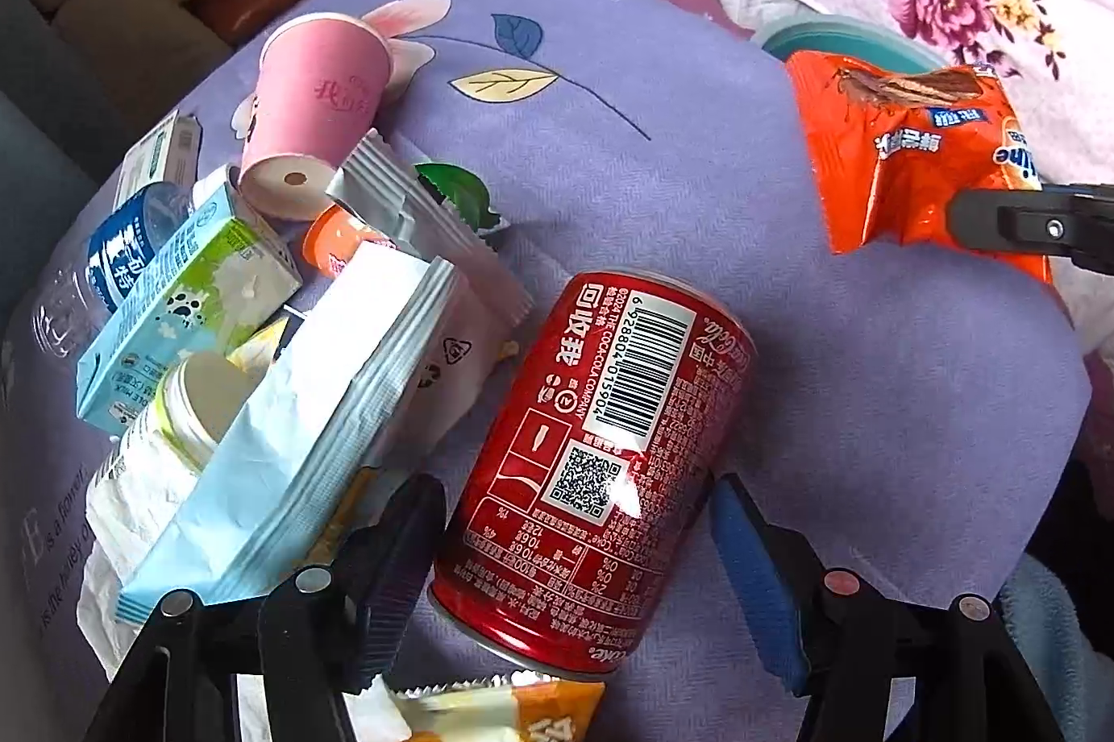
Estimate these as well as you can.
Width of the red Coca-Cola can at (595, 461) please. About 4.9 centimetres across.
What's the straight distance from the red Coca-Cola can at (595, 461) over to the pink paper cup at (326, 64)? About 19.9 centimetres, straight-line.
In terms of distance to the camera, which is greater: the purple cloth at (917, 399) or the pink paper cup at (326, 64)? Farther: the pink paper cup
